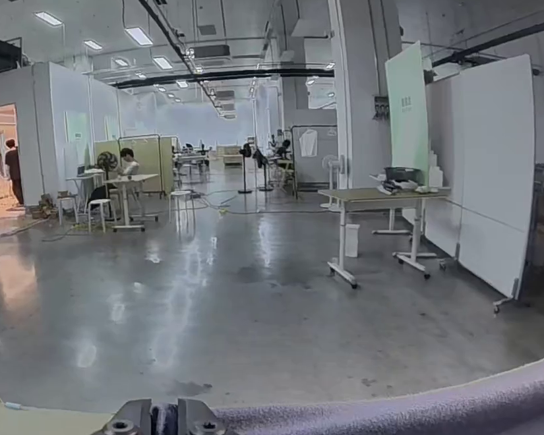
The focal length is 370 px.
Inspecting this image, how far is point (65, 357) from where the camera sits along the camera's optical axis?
1846 mm

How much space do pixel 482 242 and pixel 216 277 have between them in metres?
2.385

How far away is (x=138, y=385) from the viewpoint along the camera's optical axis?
66.39 inches

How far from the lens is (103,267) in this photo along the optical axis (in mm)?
3432

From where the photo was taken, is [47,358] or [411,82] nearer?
[47,358]

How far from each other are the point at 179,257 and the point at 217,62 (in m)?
5.011

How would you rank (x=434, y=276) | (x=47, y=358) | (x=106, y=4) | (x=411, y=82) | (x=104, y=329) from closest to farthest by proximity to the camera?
(x=47, y=358)
(x=104, y=329)
(x=434, y=276)
(x=411, y=82)
(x=106, y=4)

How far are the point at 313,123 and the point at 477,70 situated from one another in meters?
4.395

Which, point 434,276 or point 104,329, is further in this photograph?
point 434,276

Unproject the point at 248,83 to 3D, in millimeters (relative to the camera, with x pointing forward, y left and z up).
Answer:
(7089, 355, 2607)

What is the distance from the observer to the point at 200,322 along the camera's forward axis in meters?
2.428

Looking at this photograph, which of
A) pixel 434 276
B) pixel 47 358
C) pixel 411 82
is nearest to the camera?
pixel 47 358

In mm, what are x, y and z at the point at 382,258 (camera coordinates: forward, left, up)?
(3810, -1150, -402)

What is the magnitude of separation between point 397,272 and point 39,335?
3.003 metres

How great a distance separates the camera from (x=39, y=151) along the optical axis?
5.819m

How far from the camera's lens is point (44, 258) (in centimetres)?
366.8

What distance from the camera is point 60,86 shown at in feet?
19.198

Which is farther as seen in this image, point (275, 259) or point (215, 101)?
point (215, 101)

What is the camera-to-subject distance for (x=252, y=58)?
24.369ft

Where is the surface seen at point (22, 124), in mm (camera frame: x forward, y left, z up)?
(5697, 4464, 1831)

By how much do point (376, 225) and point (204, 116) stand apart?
383.5 centimetres

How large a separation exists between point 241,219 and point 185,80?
3.150 metres

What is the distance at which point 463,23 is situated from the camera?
6623mm
